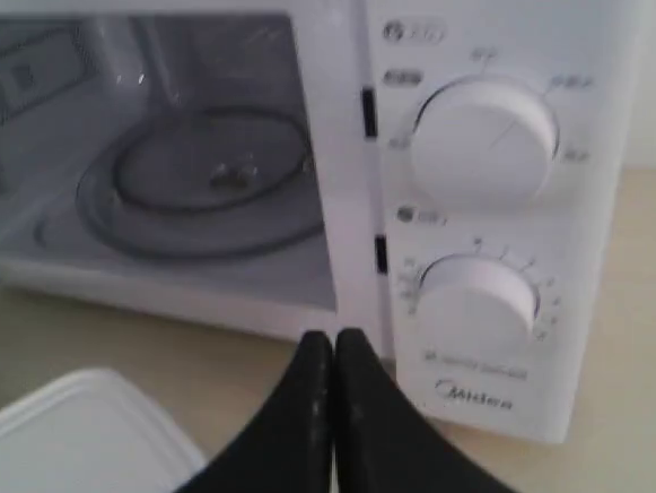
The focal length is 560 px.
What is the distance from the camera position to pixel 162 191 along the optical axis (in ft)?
1.616

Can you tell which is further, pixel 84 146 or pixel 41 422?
pixel 84 146

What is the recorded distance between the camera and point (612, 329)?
14.71 inches

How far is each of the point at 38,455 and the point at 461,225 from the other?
0.740ft

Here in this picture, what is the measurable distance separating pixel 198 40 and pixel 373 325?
411mm

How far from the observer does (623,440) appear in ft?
1.003

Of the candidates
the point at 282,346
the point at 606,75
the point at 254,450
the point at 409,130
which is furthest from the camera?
the point at 282,346

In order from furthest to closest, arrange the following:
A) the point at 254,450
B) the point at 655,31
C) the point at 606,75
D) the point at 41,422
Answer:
the point at 655,31 → the point at 41,422 → the point at 606,75 → the point at 254,450

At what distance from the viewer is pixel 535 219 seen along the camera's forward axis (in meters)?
0.207

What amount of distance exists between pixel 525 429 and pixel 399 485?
0.240 meters

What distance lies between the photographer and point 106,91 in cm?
57.0

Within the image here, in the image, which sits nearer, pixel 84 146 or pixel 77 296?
pixel 77 296

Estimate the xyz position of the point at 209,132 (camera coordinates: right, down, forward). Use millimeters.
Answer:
(-125, -119, 581)

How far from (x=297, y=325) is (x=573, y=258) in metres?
0.190

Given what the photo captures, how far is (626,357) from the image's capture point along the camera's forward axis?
1.156 ft

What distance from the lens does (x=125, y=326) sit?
0.425m

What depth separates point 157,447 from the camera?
0.862 feet

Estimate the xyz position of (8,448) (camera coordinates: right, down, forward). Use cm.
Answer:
(-15.5, 9.7, 27.8)

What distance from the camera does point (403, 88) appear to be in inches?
7.54

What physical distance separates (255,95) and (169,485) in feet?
1.402

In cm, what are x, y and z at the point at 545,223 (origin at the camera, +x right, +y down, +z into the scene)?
(8.1, -0.9, 20.6)

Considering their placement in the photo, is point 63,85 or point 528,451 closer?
point 528,451

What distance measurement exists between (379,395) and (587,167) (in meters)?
0.137
